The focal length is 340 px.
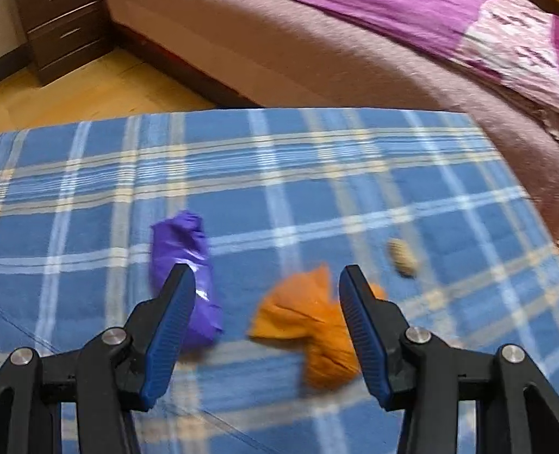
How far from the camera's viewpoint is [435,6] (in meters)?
0.656

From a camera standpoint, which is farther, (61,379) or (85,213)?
(85,213)

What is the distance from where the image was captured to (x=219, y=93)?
100.5 centimetres

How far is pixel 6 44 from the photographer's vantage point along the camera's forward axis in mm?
1033

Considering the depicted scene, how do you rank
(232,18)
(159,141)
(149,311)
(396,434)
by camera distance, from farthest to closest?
1. (232,18)
2. (159,141)
3. (396,434)
4. (149,311)

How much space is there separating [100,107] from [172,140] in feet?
3.515

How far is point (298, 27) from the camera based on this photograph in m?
0.662

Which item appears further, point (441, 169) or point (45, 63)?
point (45, 63)

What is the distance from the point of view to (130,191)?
0.214 metres

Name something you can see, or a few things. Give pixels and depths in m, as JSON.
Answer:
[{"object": "bed", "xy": [330, 5], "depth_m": 0.655}, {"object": "table", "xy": [58, 206], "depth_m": 0.200}, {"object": "orange crumpled wrapper", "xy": [308, 327], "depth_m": 0.164}, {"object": "purple crumpled bag", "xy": [181, 249], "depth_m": 0.172}, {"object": "small tan scrap", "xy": [403, 256], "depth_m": 0.204}]

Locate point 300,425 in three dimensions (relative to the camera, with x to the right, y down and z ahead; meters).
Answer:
(0.011, 0.102, 0.149)

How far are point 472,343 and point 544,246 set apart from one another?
5.19 inches

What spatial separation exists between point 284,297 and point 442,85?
0.588 metres

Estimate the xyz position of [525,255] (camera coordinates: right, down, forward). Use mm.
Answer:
(200, 30, 219)

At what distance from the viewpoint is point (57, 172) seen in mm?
215

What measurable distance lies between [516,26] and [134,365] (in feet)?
4.099

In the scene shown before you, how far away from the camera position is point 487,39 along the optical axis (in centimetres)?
52.4

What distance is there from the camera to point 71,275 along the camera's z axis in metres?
0.175
